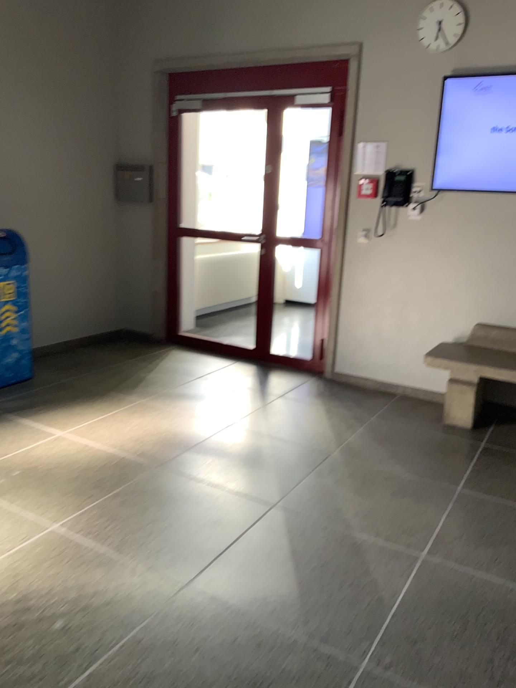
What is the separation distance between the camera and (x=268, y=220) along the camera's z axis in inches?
185

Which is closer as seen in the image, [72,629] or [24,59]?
[72,629]

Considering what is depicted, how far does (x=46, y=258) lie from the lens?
4.84 metres

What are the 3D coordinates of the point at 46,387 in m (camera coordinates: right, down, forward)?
(-1.52, 0.32, 4.11)

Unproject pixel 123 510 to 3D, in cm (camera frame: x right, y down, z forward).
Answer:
(-61, 76, 259)

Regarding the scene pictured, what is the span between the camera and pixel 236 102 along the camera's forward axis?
15.4ft

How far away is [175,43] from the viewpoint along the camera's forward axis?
4.94 metres

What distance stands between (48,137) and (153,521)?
3.58 meters

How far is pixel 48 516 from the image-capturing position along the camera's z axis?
252 centimetres

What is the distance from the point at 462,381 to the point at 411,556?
60.8 inches

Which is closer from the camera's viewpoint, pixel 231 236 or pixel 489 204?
pixel 489 204

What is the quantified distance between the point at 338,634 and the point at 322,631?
0.18 ft

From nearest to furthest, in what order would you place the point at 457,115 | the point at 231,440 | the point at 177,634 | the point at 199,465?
the point at 177,634, the point at 199,465, the point at 231,440, the point at 457,115

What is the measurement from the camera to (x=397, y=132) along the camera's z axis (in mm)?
4016

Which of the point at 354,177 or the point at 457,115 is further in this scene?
the point at 354,177

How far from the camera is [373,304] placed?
4352mm

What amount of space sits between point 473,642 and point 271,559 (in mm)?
774

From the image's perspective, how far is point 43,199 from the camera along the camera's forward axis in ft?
15.6

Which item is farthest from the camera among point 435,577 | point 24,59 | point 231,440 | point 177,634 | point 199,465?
point 24,59

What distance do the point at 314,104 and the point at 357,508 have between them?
3088 millimetres

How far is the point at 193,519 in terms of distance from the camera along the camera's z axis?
100 inches

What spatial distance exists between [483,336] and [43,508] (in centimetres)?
287

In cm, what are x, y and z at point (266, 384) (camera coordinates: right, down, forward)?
(5, 33, 444)
